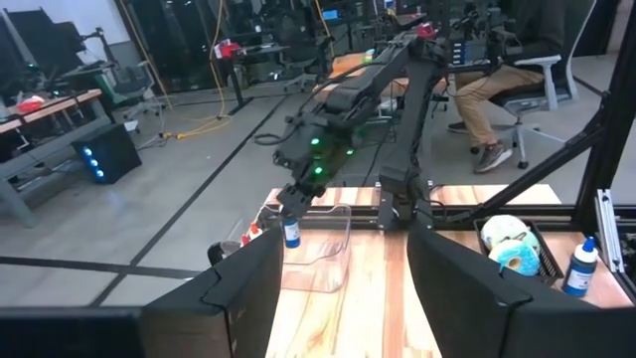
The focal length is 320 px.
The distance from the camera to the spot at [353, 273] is 0.7 meters.
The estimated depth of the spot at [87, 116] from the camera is 3.5 meters.
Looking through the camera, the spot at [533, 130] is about 2.7 meters away.
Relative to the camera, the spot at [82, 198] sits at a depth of 3.3 meters.
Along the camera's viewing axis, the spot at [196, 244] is 2.3 meters out.
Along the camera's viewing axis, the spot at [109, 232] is 2.6 meters out.
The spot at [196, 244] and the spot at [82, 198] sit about 1.8 meters from each other.
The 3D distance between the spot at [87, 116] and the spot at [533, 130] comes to 4.5 meters.
